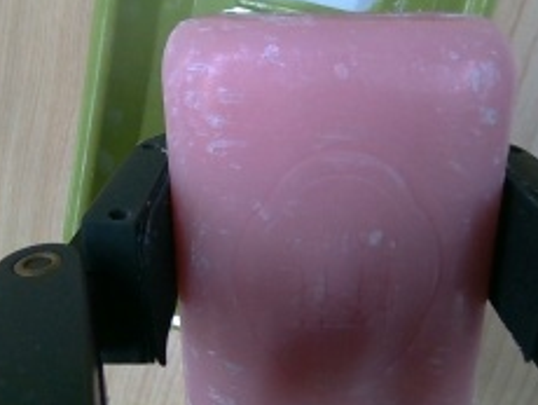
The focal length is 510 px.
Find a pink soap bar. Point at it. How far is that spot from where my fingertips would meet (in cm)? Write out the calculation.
Where the fingertips would meet: pixel (319, 193), depth ≈ 11.2 cm
Pink soap bar: pixel (338, 113), depth ≈ 7.1 cm
Ahead = object depth - fingertip depth = 7.1 - 11.2 = -4.1 cm
Right of the fingertips ≈ -0.1 cm
Down from the fingertips ≈ -1.4 cm
Total distance = √(ahead² + right² + down²) = √((-4.1)² + (-0.1)² + (-1.4)²) = 4.3 cm
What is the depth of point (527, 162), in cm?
8.8
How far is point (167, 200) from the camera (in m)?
0.081
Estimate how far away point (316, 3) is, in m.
0.142
